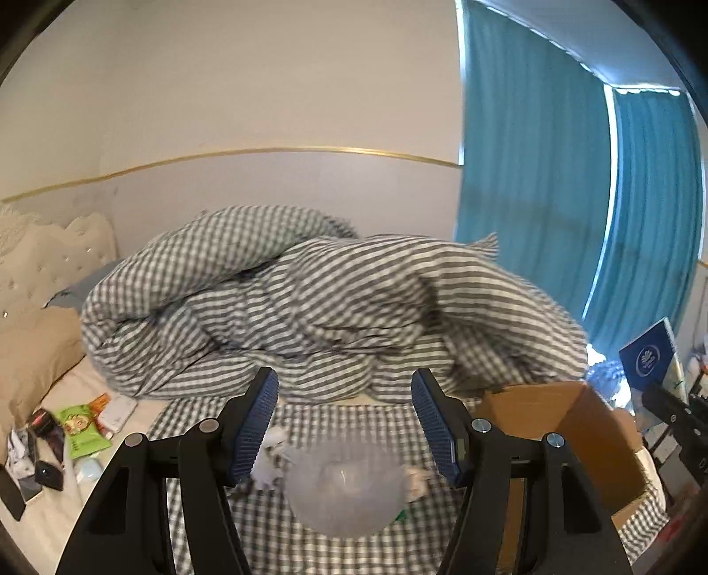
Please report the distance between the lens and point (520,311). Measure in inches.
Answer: Somewhere near 15.4in.
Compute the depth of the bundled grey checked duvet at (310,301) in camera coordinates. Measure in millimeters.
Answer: It's roughly 493mm from the lens.
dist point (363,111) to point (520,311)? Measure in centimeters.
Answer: That's roughly 116.7cm.
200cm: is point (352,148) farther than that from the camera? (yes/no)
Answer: No
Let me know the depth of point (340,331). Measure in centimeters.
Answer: About 51.7cm.
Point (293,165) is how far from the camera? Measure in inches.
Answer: Somewhere near 46.0in.
